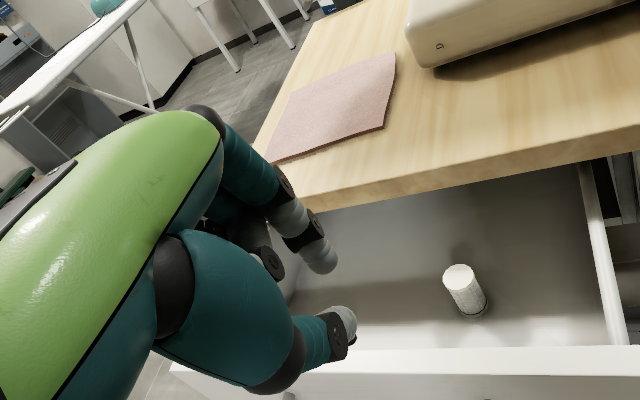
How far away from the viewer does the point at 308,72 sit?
0.646 metres

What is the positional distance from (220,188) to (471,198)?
0.385 m

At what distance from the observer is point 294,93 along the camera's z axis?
0.608 metres

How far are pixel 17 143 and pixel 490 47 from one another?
3541 mm

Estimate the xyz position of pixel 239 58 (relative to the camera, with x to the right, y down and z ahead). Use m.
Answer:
(-0.634, -1.114, 3.650)

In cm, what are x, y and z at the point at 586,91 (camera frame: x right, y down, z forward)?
(20.2, -8.2, 35.2)

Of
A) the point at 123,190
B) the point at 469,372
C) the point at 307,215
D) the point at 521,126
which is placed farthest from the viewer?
the point at 521,126

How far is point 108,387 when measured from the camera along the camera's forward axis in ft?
0.250

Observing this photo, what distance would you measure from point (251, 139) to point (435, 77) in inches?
83.26

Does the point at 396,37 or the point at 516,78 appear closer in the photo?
the point at 516,78

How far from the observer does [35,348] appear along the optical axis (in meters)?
0.068

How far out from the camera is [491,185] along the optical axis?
0.496 m

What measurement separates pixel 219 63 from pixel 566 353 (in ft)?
12.782

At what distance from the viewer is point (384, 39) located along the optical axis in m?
0.596

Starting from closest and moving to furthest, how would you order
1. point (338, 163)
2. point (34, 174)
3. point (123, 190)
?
1. point (123, 190)
2. point (338, 163)
3. point (34, 174)

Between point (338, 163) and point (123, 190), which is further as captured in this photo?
point (338, 163)

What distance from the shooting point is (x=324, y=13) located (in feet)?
10.809

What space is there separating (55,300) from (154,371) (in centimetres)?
173.5

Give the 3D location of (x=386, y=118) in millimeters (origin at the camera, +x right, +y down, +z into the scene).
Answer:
(67, -82, 465)

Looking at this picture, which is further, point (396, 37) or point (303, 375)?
point (396, 37)

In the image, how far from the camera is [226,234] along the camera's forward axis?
0.192 metres

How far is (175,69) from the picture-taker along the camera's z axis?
3.873 m
